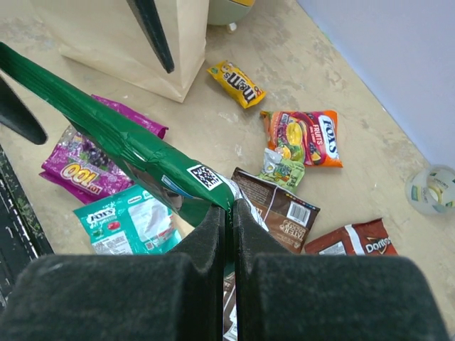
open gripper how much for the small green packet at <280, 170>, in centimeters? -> Roughly 5 centimeters.
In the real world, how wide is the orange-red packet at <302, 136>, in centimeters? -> Roughly 13 centimeters.
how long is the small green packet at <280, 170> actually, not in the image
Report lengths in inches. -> Roughly 3 inches.
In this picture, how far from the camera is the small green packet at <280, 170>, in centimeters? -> Roughly 50 centimeters.
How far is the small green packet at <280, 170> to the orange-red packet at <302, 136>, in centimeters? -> Roughly 8 centimeters.
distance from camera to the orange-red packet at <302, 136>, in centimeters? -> Roughly 53 centimeters.
